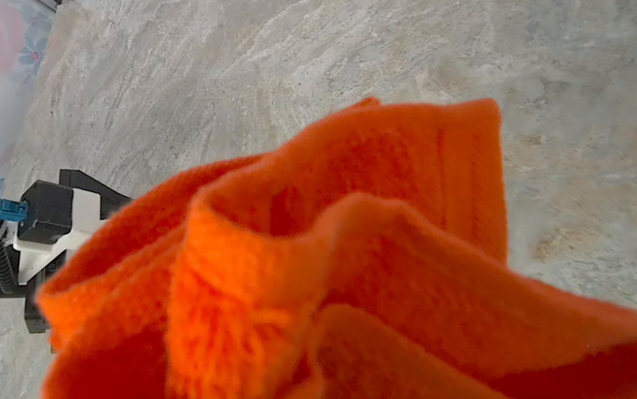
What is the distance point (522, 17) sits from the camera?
1.120 feet

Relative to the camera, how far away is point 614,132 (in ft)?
0.995

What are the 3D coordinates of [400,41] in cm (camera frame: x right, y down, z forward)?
(6.0, -11.7, 37.9)

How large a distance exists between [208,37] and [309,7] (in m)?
0.128

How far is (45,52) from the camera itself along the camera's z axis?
2.261 feet

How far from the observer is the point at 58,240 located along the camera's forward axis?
27.7cm

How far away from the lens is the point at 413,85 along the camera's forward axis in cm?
36.6

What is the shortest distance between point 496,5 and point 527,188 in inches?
4.98

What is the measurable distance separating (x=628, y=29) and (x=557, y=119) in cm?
5.9

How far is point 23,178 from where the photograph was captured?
62.5 cm

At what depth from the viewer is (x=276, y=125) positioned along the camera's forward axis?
0.416 meters

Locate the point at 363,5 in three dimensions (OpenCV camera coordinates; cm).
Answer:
(3.5, -15.7, 40.4)

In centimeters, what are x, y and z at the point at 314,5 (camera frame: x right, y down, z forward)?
(-0.7, -17.1, 43.0)

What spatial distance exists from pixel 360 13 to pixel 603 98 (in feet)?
0.605

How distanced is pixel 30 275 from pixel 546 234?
347 millimetres

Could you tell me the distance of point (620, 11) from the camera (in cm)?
31.7

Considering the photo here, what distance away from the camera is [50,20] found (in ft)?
2.452
